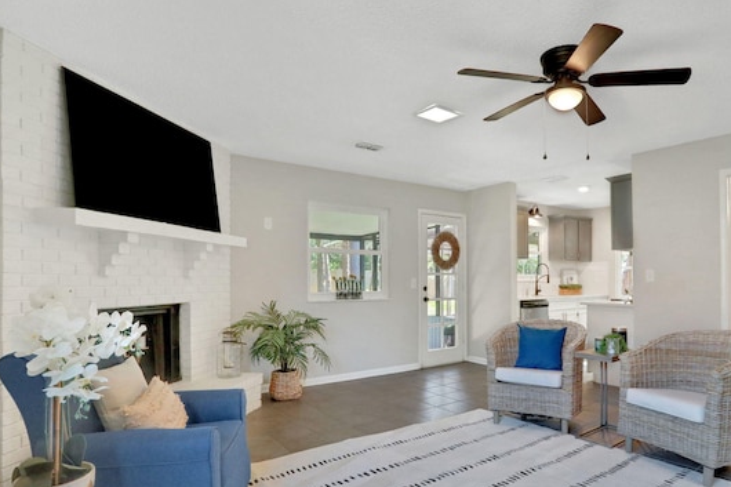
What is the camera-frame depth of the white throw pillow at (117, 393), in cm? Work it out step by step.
Edge pixels: (121, 362), (120, 430)
Real size parallel to the image plane: about 31.1 cm
Size in pixels = sqrt((121 - 120)^2 + (430 - 362)^2) = 68 px
Focal length: about 450 px
Depth = focal length * real size / size in pixels = 450 * 31.1 / 68 = 205.8 cm
